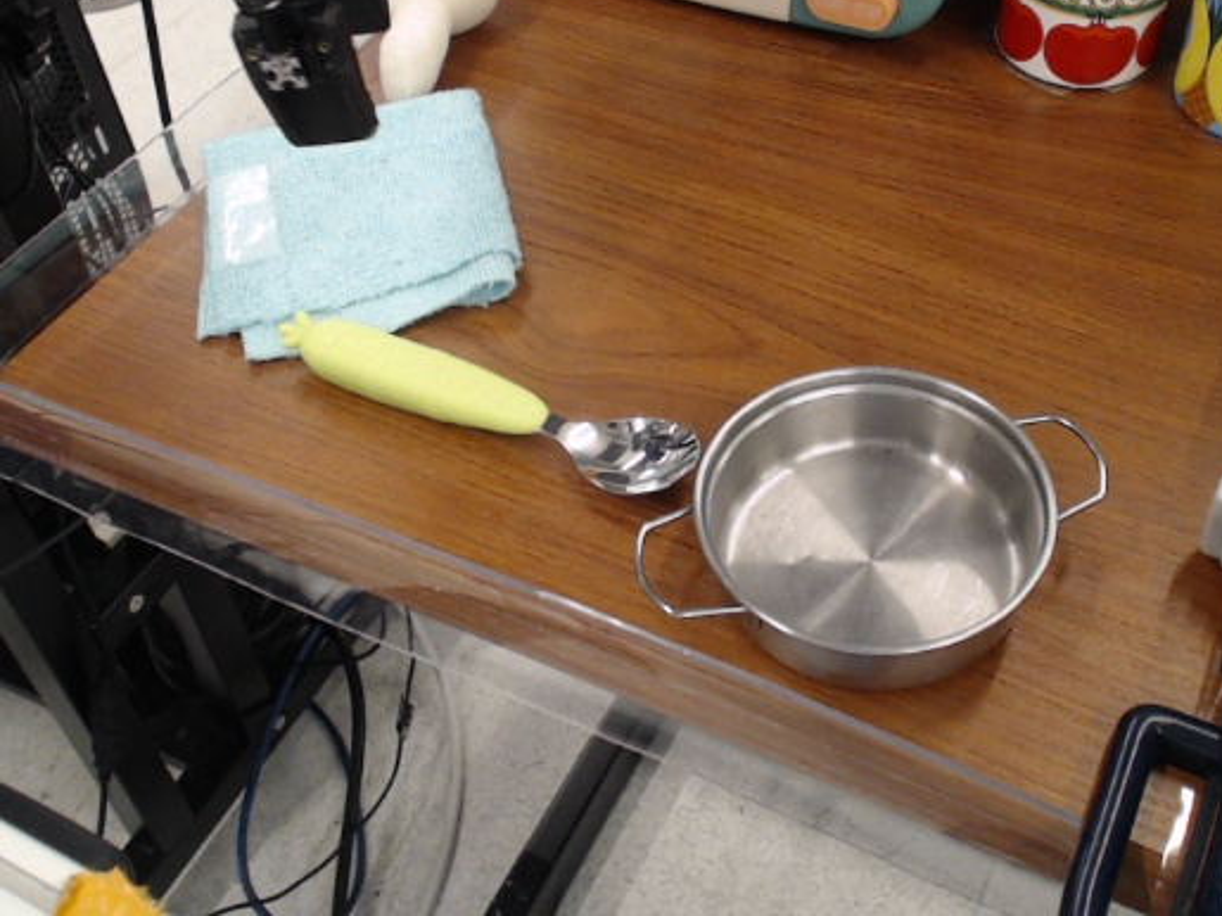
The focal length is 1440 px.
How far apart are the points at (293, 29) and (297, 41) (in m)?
0.003
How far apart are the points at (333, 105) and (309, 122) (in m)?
0.010
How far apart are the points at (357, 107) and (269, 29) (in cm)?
4.0
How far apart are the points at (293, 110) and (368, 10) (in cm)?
6.3
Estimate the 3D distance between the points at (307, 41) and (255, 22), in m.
0.015
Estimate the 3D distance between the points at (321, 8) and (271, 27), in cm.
1.8
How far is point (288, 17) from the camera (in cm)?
39.7
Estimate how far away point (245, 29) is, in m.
0.399
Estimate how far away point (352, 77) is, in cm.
41.6
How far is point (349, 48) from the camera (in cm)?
41.7
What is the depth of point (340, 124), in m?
0.436
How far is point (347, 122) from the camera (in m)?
0.436
